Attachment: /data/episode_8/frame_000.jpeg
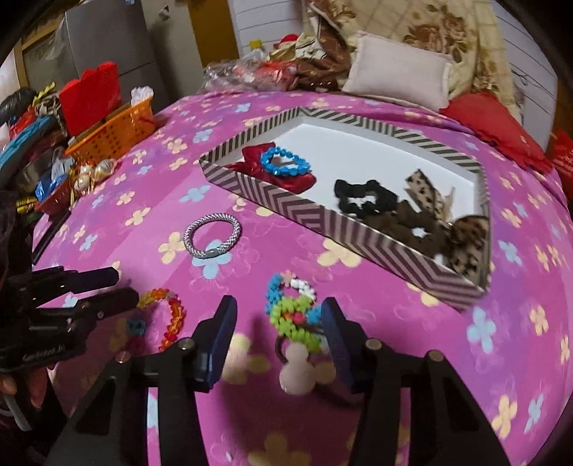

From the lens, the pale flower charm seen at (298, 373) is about 0.119 metres away.
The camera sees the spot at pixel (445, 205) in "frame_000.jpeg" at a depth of 0.170 metres.
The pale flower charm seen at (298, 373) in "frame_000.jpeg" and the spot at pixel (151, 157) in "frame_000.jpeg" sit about 0.472 metres from each other.
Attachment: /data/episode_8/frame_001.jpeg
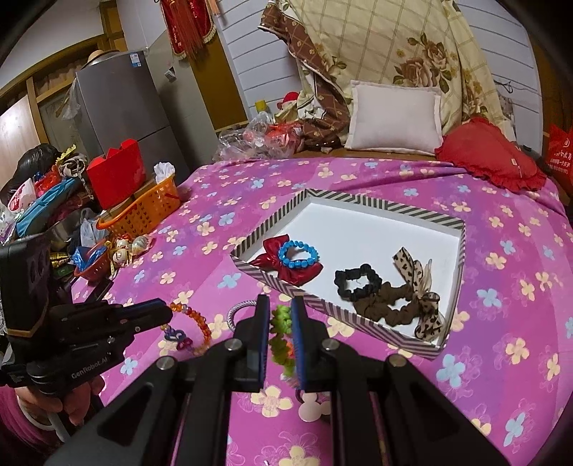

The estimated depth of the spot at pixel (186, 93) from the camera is 1.323 metres.
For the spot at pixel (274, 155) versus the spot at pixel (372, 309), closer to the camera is the spot at pixel (372, 309).
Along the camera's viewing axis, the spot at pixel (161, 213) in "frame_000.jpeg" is 0.255 metres out.
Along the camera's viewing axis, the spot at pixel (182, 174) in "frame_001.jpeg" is 1.444 metres out.
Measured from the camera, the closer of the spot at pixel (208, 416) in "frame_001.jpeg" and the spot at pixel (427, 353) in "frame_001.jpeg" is the spot at pixel (208, 416) in "frame_001.jpeg".
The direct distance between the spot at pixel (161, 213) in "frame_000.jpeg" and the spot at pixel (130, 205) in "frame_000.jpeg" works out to 0.087 metres.
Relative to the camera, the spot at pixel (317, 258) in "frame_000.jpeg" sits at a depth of 0.181 metres.
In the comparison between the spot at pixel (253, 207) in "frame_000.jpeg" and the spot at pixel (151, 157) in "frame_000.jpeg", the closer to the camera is the spot at pixel (253, 207) in "frame_000.jpeg".
